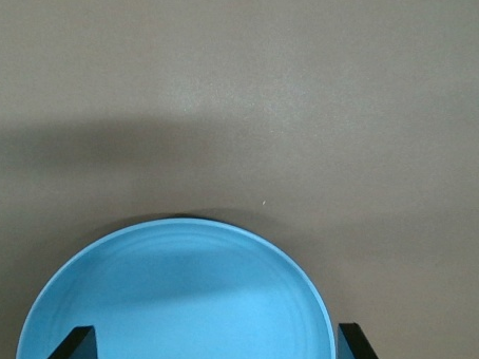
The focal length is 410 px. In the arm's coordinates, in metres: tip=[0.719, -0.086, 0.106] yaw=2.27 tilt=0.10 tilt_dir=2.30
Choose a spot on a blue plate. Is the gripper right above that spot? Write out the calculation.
Blue plate: pixel (222, 286)
Going straight down, the gripper lands at: (211, 257)
Offset right in the picture ≈ 0.007 m
Offset up in the picture ≈ -0.021 m
Picture right, in the arm's axes = (cos(yaw), sin(yaw)) = (cos(2.27), sin(2.27)) = (-0.644, 0.765)
Picture up, in the arm's axes = (-sin(yaw), cos(yaw)) = (-0.765, -0.644)
Move = offset right * picture right + offset up * picture up = 0.007 * (-0.644, 0.765) + (-0.021) * (-0.765, -0.644) = (0.012, 0.019) m
Goal = tip + move = (0.719, -0.086) + (0.012, 0.019) = (0.731, -0.067) m
Length of the move = sqrt(0.012^2 + 0.019^2) = 0.022 m
Lined up (within 0.02 m)? 0.022 >= 0.02, so no
